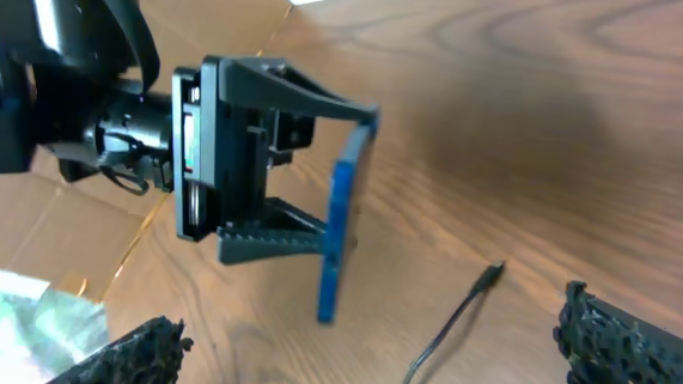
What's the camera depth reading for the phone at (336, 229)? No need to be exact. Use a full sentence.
The image puts the phone at (336, 229) at a depth of 140 millimeters.
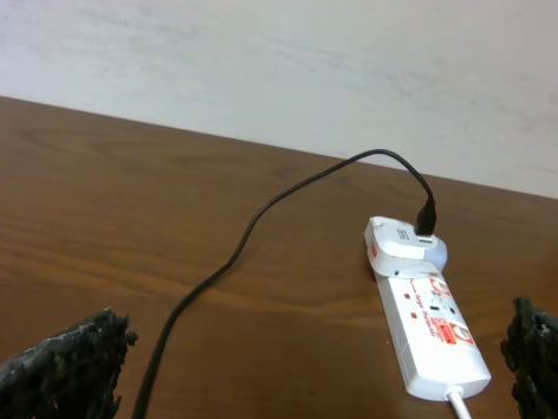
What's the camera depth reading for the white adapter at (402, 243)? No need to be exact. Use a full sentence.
The image puts the white adapter at (402, 243) at a depth of 335 millimeters.
